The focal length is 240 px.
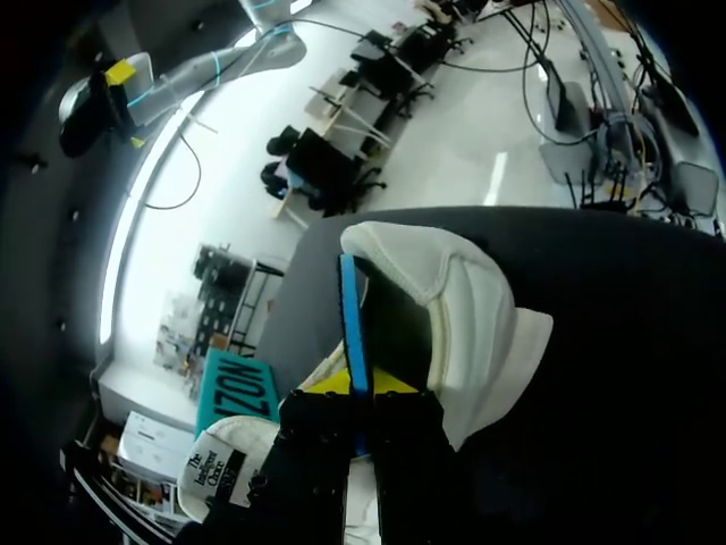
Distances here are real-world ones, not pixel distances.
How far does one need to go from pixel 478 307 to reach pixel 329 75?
3.987m

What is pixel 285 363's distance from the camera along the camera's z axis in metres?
0.441

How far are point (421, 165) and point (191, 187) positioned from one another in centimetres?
265.8

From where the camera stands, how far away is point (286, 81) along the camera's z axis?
2393mm

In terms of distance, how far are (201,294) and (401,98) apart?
337.8 centimetres

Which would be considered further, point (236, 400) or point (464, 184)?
point (464, 184)

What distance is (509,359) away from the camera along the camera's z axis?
0.103 meters

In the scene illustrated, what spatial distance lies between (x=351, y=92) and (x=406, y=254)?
3228 millimetres

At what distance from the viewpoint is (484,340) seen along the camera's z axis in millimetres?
94

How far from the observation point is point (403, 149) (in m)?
2.205

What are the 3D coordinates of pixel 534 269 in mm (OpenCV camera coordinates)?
(117, -6, 134)

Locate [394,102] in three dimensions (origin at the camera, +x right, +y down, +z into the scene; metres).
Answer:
(0.419, -2.437, 2.655)

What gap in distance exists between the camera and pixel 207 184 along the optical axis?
2.326m

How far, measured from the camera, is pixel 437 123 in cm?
186.0

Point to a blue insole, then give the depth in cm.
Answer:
(353, 308), 9.9 cm

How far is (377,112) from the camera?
115.36 inches

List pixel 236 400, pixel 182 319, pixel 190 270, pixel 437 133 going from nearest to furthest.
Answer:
pixel 236 400 < pixel 437 133 < pixel 182 319 < pixel 190 270

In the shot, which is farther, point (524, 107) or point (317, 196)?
point (317, 196)
